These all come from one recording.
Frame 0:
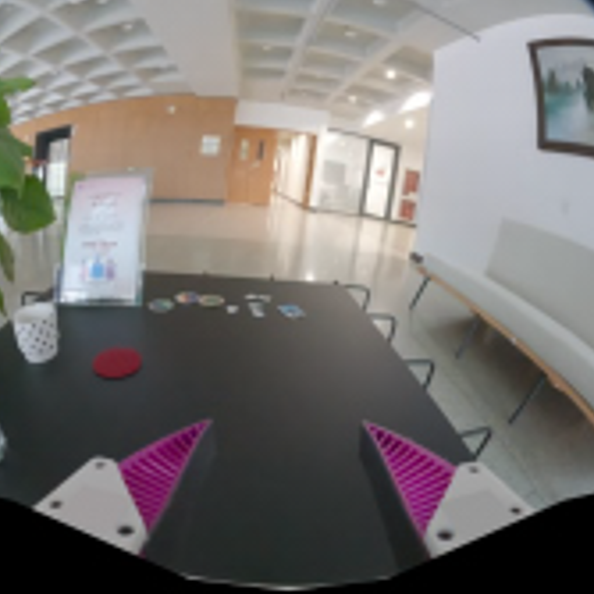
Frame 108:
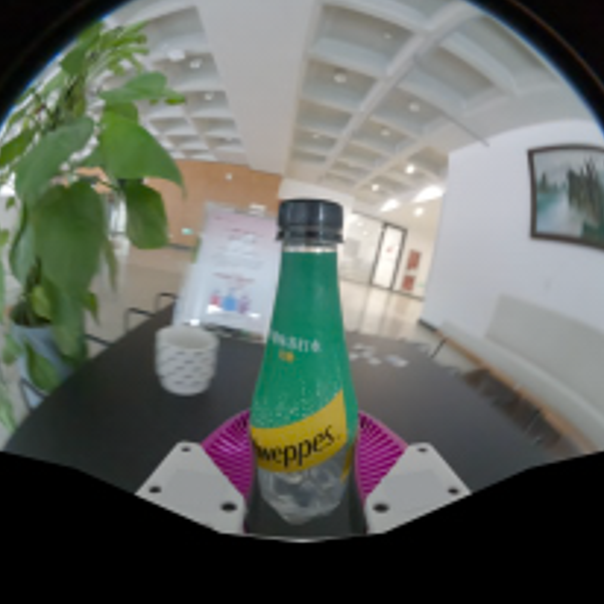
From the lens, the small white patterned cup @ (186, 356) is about 31.0 centimetres away.
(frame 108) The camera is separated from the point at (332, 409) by 9.8 centimetres.
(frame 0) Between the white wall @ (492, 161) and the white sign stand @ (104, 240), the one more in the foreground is the white sign stand.
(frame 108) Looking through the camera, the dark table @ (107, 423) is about 20.9 centimetres away.
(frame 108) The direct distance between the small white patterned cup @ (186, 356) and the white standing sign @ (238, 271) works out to 33.6 centimetres.
